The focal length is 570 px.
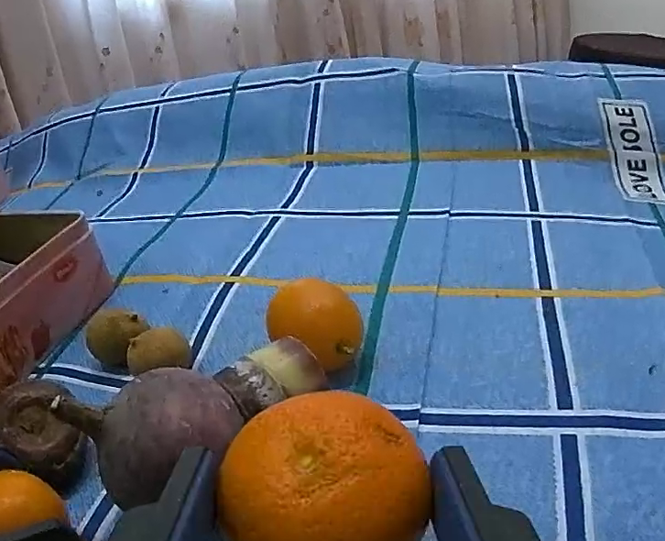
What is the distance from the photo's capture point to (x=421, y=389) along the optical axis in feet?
0.661

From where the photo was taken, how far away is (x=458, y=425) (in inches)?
7.17

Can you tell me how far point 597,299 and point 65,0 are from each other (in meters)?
1.177

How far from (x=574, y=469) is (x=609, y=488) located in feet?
0.043

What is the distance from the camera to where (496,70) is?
388 millimetres

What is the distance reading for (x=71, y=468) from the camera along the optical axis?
180 mm

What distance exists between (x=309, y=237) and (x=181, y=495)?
0.749 ft

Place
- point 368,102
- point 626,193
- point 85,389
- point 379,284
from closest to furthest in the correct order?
point 85,389 < point 379,284 < point 626,193 < point 368,102

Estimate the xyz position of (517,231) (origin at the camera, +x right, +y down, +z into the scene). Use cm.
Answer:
(10.0, -2.2, 29.1)

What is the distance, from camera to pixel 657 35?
197.0 centimetres

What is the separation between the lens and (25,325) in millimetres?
243

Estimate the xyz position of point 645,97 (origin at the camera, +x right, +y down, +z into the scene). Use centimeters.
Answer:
(22.3, -12.7, 34.5)

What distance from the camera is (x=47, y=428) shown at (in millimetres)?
180

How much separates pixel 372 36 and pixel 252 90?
1213 millimetres

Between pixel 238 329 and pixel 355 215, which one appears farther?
pixel 355 215

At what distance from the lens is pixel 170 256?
322mm

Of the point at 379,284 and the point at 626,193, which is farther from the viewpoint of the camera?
the point at 626,193

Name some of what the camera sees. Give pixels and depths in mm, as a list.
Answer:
- big orange (325, 495): 100 mm
